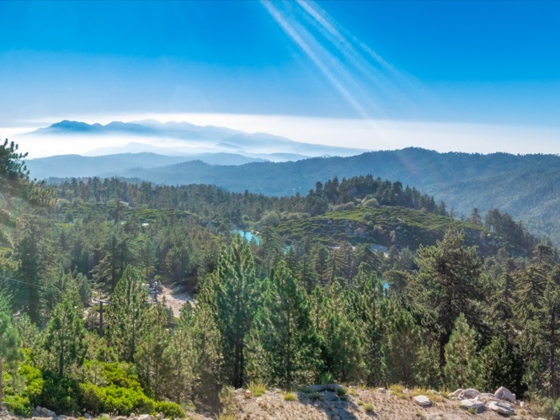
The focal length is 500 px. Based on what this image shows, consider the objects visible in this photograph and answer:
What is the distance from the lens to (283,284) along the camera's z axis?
21.4m

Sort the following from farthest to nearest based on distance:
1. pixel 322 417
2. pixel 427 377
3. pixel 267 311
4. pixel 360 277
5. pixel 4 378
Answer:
pixel 360 277 → pixel 427 377 → pixel 267 311 → pixel 322 417 → pixel 4 378

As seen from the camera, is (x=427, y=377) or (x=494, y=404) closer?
(x=494, y=404)

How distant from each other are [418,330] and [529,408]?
7266 millimetres

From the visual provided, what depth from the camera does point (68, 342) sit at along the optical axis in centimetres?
1634

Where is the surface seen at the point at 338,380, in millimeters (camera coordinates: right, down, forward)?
(2599, 7762, 23049)

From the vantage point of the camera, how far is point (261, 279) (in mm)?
25157

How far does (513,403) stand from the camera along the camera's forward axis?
1979cm

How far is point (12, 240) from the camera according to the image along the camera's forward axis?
893 inches

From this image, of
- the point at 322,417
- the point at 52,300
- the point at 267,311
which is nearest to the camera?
the point at 322,417

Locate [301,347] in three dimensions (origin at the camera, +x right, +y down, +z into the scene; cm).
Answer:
(82, 574, 2107)

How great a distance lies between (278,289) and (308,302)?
9.34 feet

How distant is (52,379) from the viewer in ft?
51.2

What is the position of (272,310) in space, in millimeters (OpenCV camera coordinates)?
(-378, 4287, 21403)

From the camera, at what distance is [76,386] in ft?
51.1

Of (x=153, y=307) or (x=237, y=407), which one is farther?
(x=153, y=307)

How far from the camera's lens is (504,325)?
31800mm

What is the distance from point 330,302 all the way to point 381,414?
31.3ft

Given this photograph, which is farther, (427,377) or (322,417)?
(427,377)

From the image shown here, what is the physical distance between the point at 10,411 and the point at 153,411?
4338 millimetres

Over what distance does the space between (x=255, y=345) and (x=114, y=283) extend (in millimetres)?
28217

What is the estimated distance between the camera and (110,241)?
48494mm

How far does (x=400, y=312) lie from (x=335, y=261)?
5181 cm
